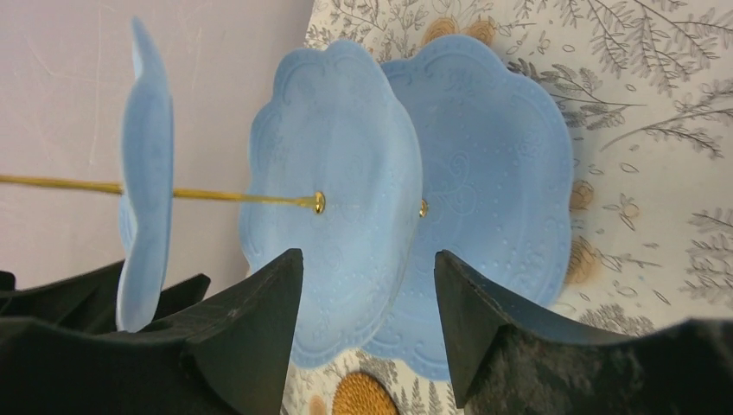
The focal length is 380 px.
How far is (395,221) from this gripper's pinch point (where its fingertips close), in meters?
0.040

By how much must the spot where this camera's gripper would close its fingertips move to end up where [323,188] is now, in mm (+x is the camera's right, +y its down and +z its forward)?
(-30, -34, 96)

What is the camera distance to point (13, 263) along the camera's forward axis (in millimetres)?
455

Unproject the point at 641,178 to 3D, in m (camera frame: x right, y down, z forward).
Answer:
(0.146, -0.018, 0.198)

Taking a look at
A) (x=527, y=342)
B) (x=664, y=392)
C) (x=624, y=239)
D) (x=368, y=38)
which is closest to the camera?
(x=664, y=392)

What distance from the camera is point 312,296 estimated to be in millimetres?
249

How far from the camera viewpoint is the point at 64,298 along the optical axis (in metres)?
0.243

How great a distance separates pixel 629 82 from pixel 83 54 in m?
0.517

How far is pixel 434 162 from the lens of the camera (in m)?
0.305

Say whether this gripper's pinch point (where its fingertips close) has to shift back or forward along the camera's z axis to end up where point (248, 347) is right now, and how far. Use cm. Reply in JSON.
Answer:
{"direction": "back", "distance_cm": 6.4}

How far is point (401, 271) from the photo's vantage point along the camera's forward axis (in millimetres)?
177

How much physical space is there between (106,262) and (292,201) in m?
0.401

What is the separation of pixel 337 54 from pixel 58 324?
244mm

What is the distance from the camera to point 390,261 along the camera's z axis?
0.185 m

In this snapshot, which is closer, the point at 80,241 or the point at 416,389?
the point at 416,389

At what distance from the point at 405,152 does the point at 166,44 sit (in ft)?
1.376

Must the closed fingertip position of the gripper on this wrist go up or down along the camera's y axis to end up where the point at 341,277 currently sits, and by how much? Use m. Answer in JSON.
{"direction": "down", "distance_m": 0.021}

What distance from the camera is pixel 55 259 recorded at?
1.574 feet

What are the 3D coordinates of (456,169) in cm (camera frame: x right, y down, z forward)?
(6.7, -3.2, 28.7)

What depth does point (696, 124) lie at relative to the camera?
0.598 ft

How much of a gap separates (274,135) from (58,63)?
305 mm

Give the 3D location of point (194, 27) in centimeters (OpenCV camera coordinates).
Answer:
(-21.8, -22.9, 46.0)

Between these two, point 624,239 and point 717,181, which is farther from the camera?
point 624,239

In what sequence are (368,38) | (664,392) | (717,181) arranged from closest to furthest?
(664,392) → (717,181) → (368,38)

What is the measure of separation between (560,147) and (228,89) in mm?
448

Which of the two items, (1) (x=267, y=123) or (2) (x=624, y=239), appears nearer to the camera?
(2) (x=624, y=239)

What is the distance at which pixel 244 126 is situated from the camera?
54.8 centimetres
